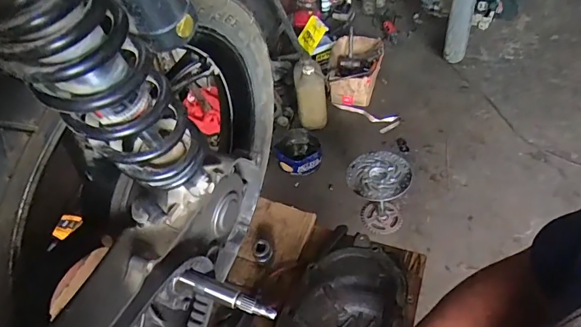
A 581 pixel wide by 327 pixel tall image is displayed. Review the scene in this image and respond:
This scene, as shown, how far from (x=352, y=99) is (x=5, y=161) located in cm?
181.4

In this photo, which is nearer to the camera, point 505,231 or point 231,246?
point 231,246

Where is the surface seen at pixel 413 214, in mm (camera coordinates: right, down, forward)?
(460, 189, 1563)

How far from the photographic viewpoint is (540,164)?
1.671m

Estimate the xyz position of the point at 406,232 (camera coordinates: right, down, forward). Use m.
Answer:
(0.421, 0.250, 1.515)

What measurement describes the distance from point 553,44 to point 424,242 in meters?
1.553

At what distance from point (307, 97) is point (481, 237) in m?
0.868

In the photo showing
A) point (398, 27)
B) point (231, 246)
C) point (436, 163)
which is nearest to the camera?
point (231, 246)

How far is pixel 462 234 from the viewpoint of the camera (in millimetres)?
1486

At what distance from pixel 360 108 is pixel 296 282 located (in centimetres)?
147.5

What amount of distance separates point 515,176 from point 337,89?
0.838 m

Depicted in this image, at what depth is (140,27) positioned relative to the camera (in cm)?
26.4

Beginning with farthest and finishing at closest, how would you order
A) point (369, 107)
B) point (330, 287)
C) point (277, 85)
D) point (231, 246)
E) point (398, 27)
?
point (398, 27) > point (369, 107) > point (277, 85) > point (330, 287) > point (231, 246)

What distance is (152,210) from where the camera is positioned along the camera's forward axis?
0.325 metres

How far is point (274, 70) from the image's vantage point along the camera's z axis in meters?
1.963

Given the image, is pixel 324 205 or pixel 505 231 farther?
pixel 324 205

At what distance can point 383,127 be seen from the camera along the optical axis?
1.894 m

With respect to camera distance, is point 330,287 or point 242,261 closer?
point 330,287

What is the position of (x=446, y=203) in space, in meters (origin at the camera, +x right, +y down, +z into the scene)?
(0.594, 0.153, 1.584)

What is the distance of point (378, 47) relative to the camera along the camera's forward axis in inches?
83.67

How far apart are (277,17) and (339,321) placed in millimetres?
1538

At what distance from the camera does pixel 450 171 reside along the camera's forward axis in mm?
1723

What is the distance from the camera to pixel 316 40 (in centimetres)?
217.4
